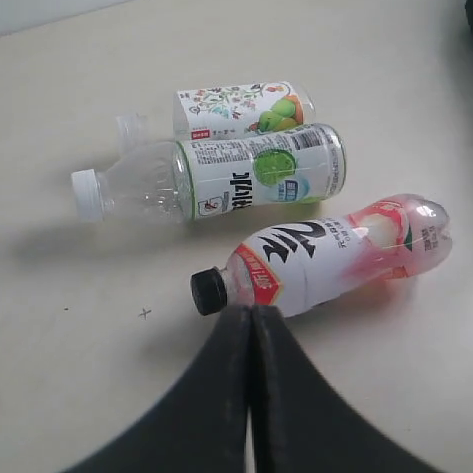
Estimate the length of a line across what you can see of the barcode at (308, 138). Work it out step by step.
Physical size ≈ 2.3 cm
Edges: (293, 142), (319, 137)
Size in the image = sqrt((319 - 293)^2 + (142 - 137)^2) = 26 px
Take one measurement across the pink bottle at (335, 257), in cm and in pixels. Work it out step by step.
Physical size ≈ 20.5 cm
Edges: (193, 293), (448, 229)
Size in the image = sqrt((448 - 193)^2 + (293 - 229)^2) = 263 px
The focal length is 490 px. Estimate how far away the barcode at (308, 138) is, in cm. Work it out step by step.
Distance = focal length * physical size / size in the image = 490 * 2.3 / 26 = 43.3 cm
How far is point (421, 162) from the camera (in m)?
0.523
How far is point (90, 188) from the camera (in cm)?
36.9
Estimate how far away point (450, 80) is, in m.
0.633
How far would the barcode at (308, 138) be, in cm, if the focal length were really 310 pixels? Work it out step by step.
Distance = focal length * physical size / size in the image = 310 * 2.3 / 26 = 27.4 cm
